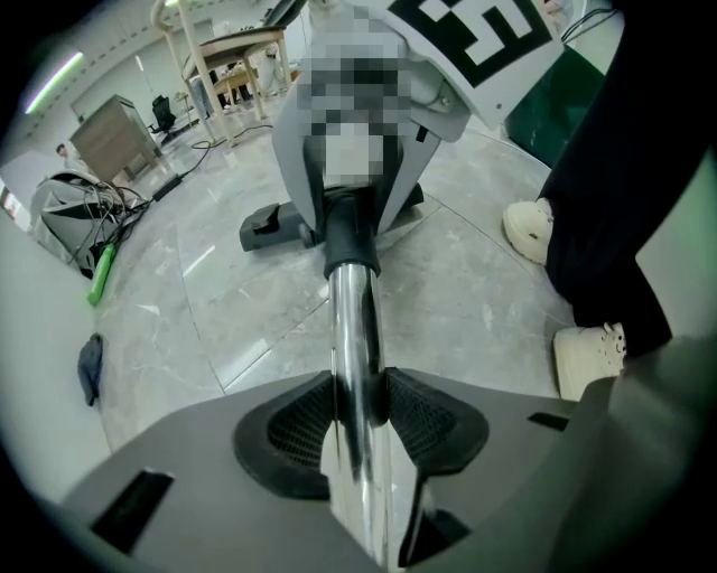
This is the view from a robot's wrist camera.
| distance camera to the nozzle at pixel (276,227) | 17.7 cm |
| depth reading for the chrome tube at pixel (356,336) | 10.5 cm |
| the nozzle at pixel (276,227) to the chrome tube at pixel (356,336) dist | 15.4 cm |
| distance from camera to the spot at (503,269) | 19.8 cm |
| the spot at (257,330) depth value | 16.9 cm |
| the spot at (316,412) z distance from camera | 8.1 cm |
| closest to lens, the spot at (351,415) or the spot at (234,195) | the spot at (351,415) |
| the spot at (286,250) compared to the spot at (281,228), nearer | the spot at (281,228) |
